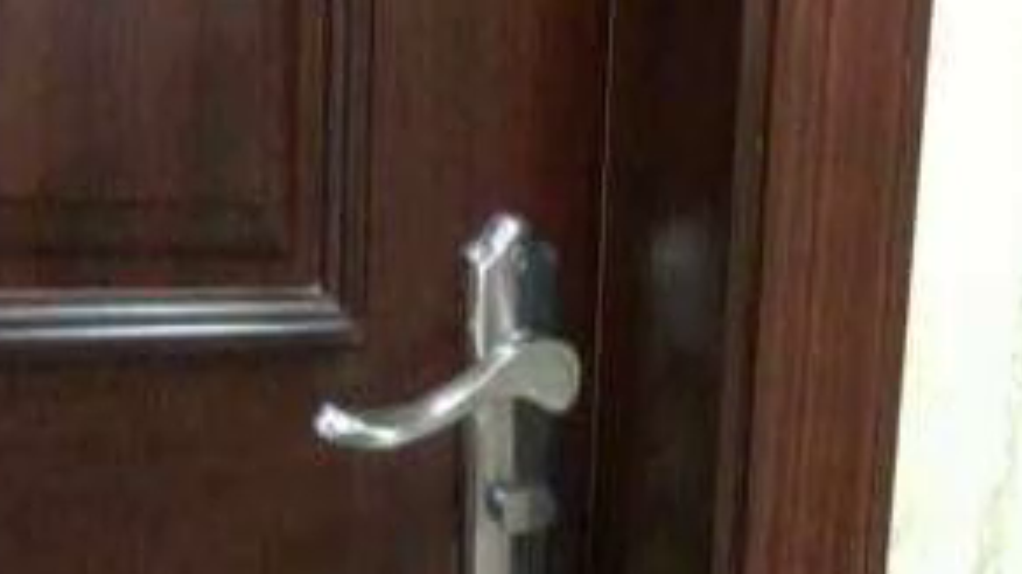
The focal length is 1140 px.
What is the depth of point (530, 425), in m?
0.54
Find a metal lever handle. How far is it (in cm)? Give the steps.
Pixel: (533, 372)
Edges: (315, 425), (578, 366)
Size in the image = √((578 − 315)² + (425 − 366)²) = 270 px
Real size ≈ 12.0 cm
Distance = focal length × real size ÷ size in the image = 1140 × 12.0 ÷ 270 = 50.7 cm
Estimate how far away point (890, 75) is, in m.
0.47
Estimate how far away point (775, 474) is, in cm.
48.2
